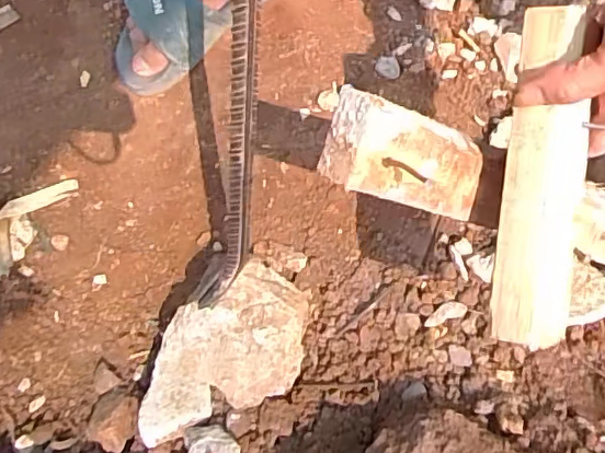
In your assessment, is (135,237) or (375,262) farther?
(135,237)

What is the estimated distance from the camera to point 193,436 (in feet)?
1.906

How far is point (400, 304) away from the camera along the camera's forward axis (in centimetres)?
58.2

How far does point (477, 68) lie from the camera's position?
2.162 feet

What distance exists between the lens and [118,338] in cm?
67.9

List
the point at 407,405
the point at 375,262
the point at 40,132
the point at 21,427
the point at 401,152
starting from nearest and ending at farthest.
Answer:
1. the point at 401,152
2. the point at 407,405
3. the point at 375,262
4. the point at 21,427
5. the point at 40,132

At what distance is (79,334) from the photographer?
695 mm

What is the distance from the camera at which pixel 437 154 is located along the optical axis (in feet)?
1.279

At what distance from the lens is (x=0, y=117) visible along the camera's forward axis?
813 mm

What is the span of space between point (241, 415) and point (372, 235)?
0.697ft

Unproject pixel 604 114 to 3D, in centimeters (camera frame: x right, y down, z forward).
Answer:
(18.9, -7.0, 38.2)

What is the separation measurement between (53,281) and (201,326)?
0.245m

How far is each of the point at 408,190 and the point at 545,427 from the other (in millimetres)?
241

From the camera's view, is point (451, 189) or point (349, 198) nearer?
point (451, 189)

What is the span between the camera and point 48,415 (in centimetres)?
66.7

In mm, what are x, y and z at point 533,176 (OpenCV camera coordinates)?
(140, -30, 373)

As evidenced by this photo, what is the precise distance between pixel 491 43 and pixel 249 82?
34.3cm

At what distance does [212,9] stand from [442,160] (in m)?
0.407

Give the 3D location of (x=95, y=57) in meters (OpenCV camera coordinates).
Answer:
(-0.257, -0.211, 0.772)

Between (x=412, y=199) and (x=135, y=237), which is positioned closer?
(x=412, y=199)

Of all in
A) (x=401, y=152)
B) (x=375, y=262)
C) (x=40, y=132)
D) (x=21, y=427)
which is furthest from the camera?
(x=40, y=132)

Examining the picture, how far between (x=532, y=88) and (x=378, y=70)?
342mm

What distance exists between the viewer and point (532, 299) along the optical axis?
1.234 feet
